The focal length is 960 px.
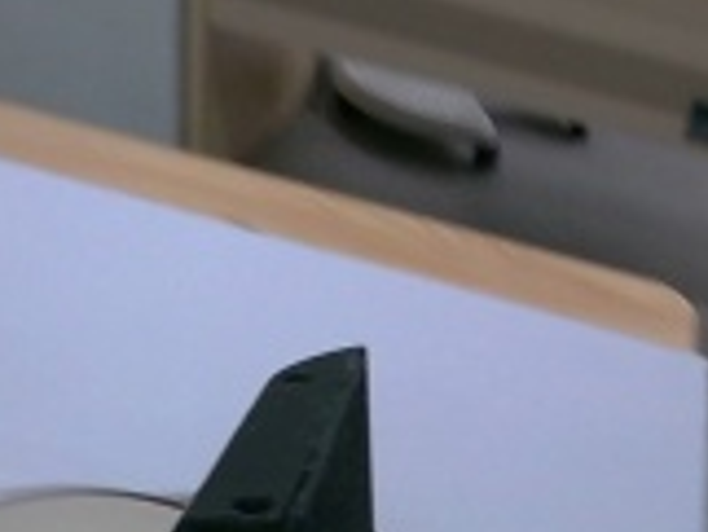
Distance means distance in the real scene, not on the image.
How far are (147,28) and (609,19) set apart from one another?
692 mm

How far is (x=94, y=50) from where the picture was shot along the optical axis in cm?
158.5

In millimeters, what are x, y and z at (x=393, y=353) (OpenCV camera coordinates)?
(18, 37, 402)

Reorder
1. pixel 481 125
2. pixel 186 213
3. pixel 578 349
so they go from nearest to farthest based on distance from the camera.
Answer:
pixel 578 349 → pixel 186 213 → pixel 481 125

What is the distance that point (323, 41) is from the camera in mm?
1506

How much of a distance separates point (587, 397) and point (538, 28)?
107.3 cm

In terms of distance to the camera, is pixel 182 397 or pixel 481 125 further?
pixel 481 125

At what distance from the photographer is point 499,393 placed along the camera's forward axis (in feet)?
1.274

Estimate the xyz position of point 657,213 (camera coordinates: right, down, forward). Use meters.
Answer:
(0.660, -0.116, 2.026)

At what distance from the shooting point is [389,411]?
370mm

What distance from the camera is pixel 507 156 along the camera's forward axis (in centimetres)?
215.6

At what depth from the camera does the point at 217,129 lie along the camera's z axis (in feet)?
5.686

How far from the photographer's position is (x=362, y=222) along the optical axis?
0.534 m

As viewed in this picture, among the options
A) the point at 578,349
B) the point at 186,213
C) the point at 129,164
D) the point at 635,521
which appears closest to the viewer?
the point at 635,521

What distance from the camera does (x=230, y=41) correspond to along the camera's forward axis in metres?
1.640

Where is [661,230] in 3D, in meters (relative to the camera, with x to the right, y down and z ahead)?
(0.651, -0.076, 1.967)

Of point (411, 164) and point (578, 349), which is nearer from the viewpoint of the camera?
point (578, 349)

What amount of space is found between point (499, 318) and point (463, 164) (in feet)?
5.553

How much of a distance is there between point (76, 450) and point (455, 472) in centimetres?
13.1

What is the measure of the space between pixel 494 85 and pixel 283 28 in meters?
0.333

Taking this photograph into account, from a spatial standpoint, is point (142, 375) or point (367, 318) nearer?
point (142, 375)

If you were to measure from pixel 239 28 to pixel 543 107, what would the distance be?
48.1 centimetres

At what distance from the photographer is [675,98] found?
1349 millimetres
